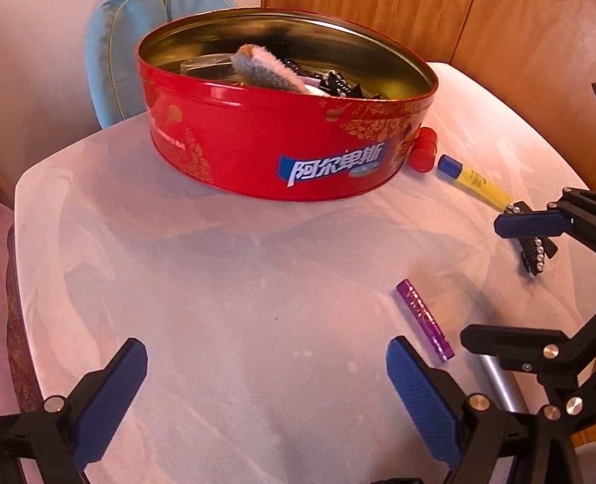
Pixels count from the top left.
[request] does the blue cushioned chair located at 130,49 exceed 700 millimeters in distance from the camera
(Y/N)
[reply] N
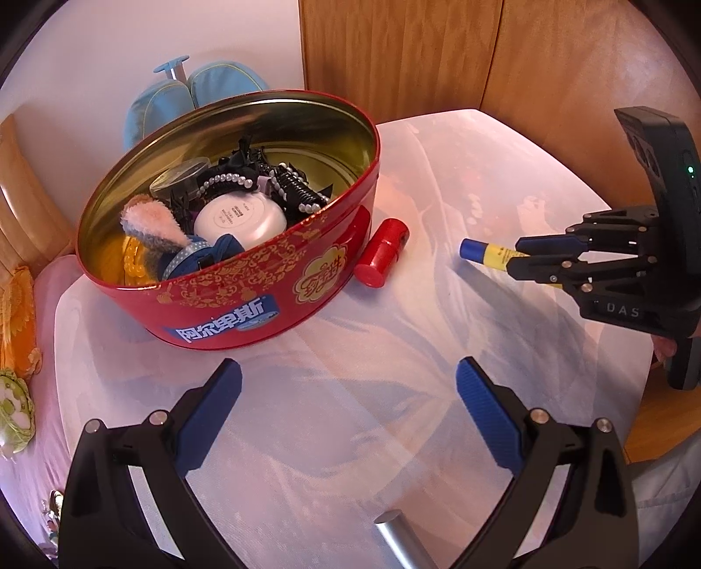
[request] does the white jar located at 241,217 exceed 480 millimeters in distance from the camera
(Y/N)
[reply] N
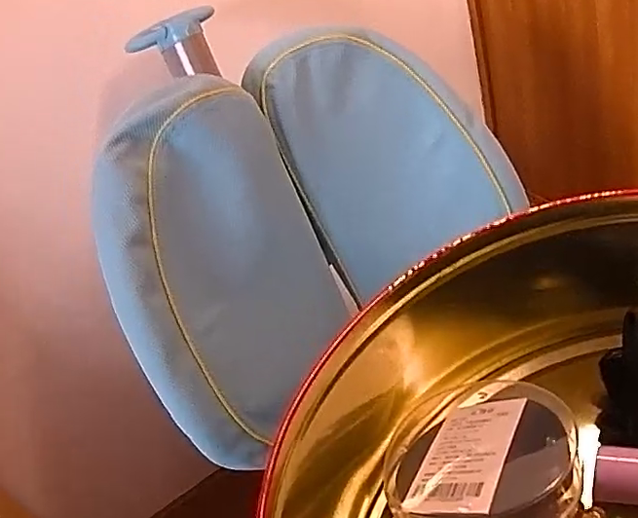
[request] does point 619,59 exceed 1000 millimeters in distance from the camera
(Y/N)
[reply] N
